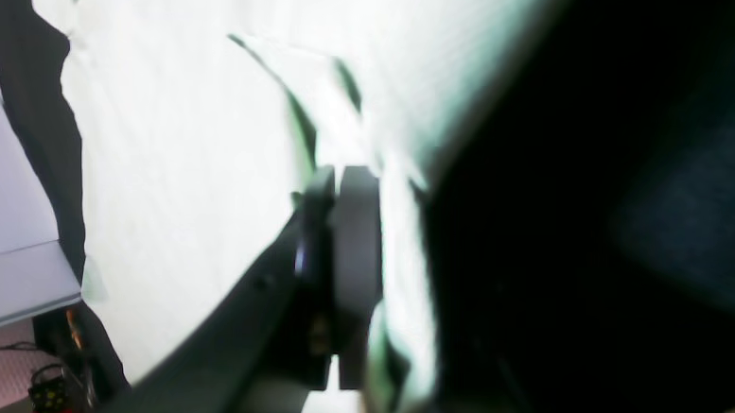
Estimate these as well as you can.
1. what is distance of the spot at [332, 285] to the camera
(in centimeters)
9.2 cm
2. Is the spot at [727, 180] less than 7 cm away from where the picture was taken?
nope
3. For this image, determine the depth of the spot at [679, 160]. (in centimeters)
10.4 cm
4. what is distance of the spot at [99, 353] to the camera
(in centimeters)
78.6 cm
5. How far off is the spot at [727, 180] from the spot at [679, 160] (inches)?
0.4 in
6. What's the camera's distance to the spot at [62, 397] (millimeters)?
1261 mm
